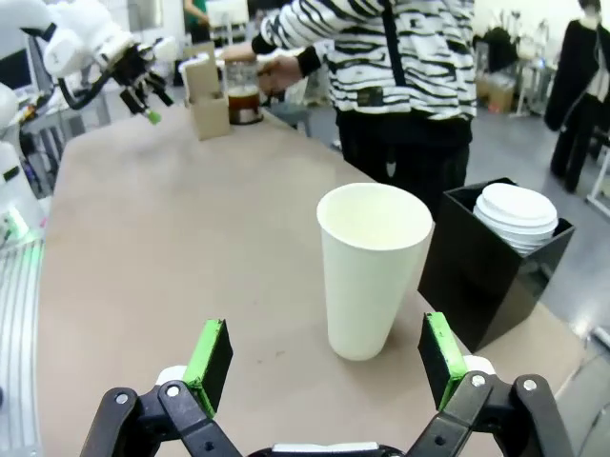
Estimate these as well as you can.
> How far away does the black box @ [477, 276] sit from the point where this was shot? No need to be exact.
31 cm, roughly.
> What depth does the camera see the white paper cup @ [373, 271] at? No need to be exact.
That's 24 cm.
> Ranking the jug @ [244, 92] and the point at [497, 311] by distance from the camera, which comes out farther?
The farther one is the jug @ [244, 92].
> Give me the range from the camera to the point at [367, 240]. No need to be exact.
32 cm, roughly.
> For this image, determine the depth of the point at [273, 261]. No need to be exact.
46 cm.
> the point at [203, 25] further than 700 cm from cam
no
